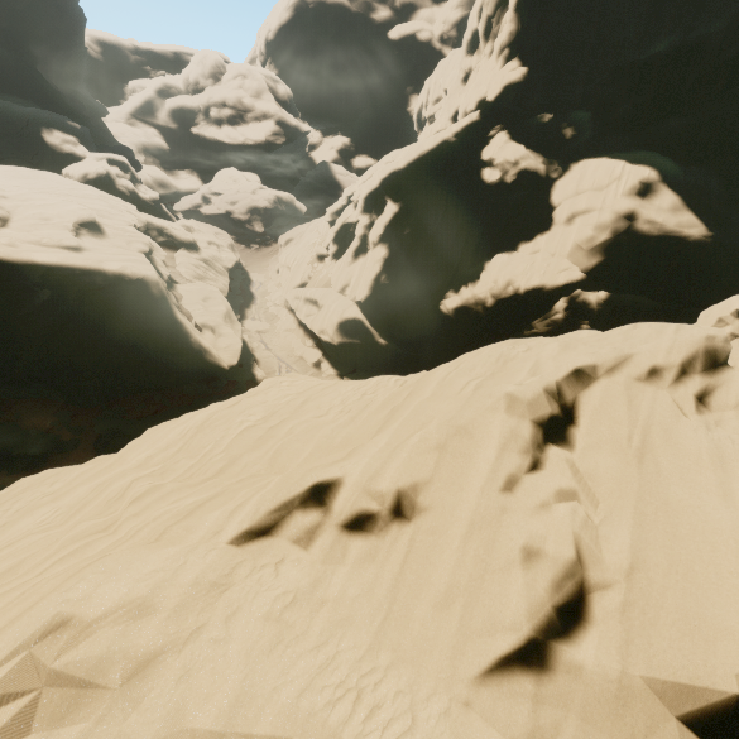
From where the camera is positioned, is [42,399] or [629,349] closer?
[629,349]

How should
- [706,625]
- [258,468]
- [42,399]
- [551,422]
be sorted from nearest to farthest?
[706,625] → [551,422] → [258,468] → [42,399]

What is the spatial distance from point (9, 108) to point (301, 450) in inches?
2401

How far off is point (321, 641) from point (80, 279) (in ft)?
89.4

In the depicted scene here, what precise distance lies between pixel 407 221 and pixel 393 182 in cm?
388

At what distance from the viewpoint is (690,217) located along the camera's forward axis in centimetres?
2527

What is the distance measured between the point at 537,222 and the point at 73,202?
34.3 m

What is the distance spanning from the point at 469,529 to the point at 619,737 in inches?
118

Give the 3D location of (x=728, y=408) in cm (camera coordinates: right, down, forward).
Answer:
(732, 79, 812)

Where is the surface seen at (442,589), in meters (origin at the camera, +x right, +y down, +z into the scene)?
(1.15, 3.44, 6.35)

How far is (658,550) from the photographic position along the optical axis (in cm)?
597

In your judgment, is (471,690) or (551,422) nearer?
(471,690)

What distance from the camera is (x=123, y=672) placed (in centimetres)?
539

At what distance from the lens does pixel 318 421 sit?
1227cm

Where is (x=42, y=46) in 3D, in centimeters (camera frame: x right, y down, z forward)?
(-4345, -4301, 5400)

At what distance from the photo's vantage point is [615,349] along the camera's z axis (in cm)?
864

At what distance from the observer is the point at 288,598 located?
6.49m

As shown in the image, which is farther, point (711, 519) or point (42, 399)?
point (42, 399)

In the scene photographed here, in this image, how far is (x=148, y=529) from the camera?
797 centimetres

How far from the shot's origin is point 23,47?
169 ft

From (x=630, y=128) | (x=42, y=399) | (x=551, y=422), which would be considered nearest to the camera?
(x=551, y=422)

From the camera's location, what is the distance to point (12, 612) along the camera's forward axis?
6005mm

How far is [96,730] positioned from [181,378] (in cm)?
2512
